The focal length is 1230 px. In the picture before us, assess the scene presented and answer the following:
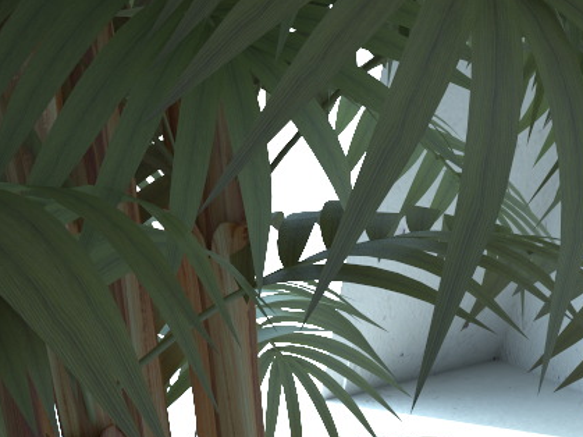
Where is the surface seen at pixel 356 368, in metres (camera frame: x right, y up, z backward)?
(0.14, -0.32, -2.62)

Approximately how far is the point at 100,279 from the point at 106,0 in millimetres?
140

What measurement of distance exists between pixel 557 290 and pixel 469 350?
2555 millimetres

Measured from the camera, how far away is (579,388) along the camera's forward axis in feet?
8.16

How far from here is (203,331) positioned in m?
0.27

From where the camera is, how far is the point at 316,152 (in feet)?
1.25

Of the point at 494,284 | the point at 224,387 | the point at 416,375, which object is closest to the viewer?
the point at 224,387

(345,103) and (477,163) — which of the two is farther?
(345,103)

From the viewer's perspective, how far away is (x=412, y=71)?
20 centimetres

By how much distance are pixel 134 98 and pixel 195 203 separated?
0.04m

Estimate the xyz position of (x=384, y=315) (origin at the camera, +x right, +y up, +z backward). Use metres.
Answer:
(0.19, -0.20, -2.54)

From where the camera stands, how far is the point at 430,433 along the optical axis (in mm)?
2356

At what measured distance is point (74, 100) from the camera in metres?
0.37

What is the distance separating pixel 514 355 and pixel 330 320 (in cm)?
183

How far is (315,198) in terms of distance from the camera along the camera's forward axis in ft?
8.16

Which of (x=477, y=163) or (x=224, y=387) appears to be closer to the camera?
(x=477, y=163)

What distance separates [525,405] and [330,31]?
7.61 ft

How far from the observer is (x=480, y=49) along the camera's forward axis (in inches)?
8.3

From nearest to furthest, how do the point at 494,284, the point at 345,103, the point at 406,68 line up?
the point at 406,68 → the point at 494,284 → the point at 345,103

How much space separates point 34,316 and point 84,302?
0.10 ft

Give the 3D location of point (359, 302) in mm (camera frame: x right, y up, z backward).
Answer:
(138, -169, -2484)

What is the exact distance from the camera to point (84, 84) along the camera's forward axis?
0.37 meters

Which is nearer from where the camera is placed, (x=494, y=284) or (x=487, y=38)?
(x=487, y=38)
